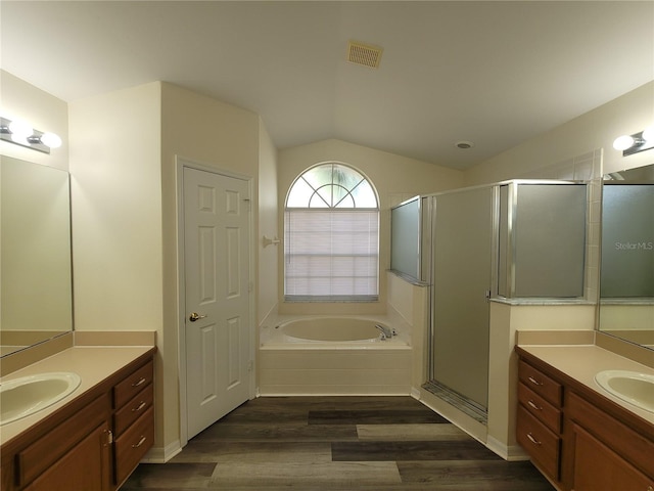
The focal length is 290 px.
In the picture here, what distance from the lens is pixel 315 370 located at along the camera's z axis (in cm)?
272

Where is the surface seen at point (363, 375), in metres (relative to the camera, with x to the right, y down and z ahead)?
(0.35, 1.24, 2.72)

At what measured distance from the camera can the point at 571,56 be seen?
60.7 inches

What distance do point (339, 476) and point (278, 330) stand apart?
63.1 inches

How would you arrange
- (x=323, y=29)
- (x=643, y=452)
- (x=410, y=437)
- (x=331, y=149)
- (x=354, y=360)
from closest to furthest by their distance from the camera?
(x=643, y=452) → (x=323, y=29) → (x=410, y=437) → (x=354, y=360) → (x=331, y=149)

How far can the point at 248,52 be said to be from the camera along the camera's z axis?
5.75 ft

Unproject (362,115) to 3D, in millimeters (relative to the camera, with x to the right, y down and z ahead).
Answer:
(353, -1304, 2857)

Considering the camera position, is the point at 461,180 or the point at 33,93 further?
the point at 461,180

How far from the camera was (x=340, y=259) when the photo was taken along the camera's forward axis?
12.9 feet

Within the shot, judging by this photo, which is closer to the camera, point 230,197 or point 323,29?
point 323,29

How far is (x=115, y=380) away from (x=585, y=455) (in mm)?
2503

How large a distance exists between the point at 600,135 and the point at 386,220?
2.24 metres

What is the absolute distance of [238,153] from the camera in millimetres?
2404

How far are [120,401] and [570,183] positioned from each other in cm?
315

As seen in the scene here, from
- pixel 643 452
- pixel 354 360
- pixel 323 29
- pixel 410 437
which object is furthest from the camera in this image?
pixel 354 360

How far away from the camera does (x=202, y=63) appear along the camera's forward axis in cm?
178

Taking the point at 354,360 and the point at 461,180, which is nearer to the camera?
the point at 354,360

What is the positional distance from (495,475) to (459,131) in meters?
2.71

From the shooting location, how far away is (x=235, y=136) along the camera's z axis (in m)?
2.38

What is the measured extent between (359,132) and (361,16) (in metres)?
1.81

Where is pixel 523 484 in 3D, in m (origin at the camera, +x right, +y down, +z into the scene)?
(1.21, 1.47, 1.75)

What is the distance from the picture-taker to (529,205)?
1.99 meters

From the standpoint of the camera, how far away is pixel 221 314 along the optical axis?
2.30m
